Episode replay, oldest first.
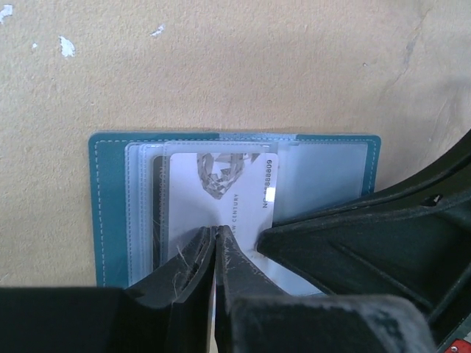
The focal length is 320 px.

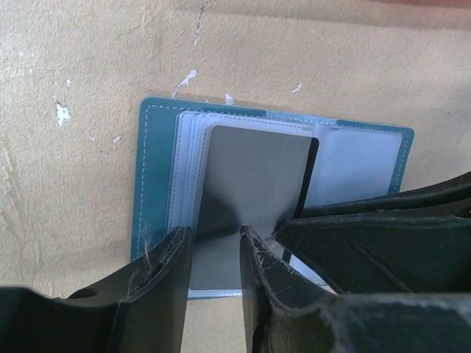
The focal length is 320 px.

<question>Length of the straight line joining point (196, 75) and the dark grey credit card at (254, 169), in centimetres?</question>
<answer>About 5.4 cm, straight-line.</answer>
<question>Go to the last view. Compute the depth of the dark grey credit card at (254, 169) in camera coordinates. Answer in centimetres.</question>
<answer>Maybe 16.1 cm.</answer>
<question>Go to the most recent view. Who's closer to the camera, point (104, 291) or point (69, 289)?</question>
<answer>Should be point (104, 291).</answer>
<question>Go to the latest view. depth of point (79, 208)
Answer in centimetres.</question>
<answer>13.7 cm or so.</answer>
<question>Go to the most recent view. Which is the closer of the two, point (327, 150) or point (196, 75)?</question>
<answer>Point (196, 75) is nearer the lens.</answer>
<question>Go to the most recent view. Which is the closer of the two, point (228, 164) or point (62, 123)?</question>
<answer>It's point (62, 123).</answer>
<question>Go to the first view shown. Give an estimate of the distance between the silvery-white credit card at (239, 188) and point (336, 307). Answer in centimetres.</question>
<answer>roughly 12.7 cm</answer>
